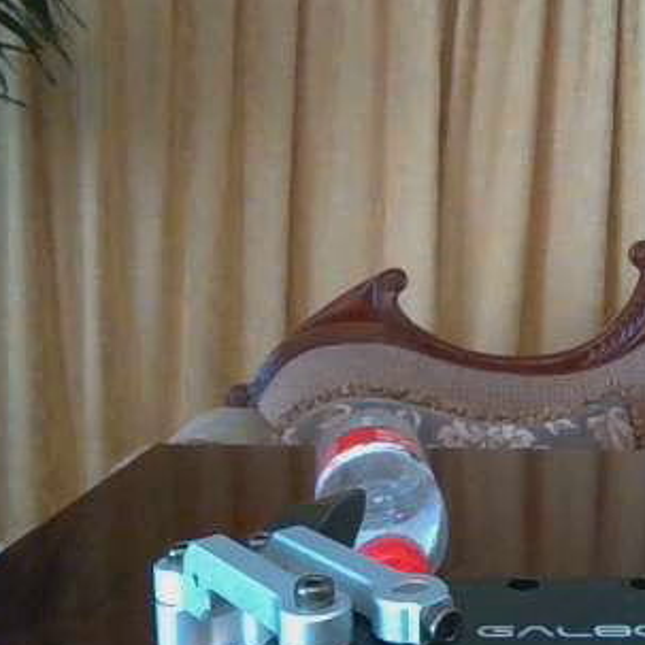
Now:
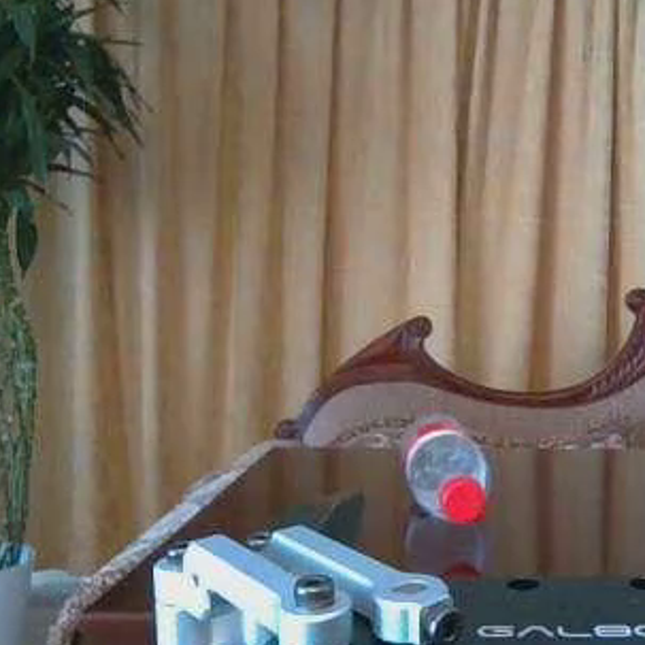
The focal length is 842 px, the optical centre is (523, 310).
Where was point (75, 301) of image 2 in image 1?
[7, 246]
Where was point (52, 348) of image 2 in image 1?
out of view
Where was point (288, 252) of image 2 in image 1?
[249, 194]
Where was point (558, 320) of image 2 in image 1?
[551, 275]
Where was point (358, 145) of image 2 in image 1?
[328, 74]
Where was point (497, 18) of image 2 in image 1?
out of view
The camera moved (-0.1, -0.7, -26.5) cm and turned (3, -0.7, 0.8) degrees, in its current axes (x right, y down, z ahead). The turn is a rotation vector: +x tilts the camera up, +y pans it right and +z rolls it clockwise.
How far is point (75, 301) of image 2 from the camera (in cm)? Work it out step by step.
In image 1: (7, 246)
Lens distortion: small
With the camera's turn undone = (7, 246) rotated by (-3, 0.7, -0.8) degrees = (22, 298)
Disparity in x = 22 − 75 = -53 px
Pixels from centre = 22 − 523 = -501 px
Depth = (focal length × move right − pixels from centre × move ahead) ÷ disparity = (842 × (-0.1) − (-501) × (-26.5)) ÷ (-53) = (-84.2 − 13276.5) ÷ (-53) = -13360.7 ÷ (-53) = 252.1 cm
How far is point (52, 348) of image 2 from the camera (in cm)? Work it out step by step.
In image 1: out of view, so can't triangulate
Estimated depth ≈ 247.6 cm
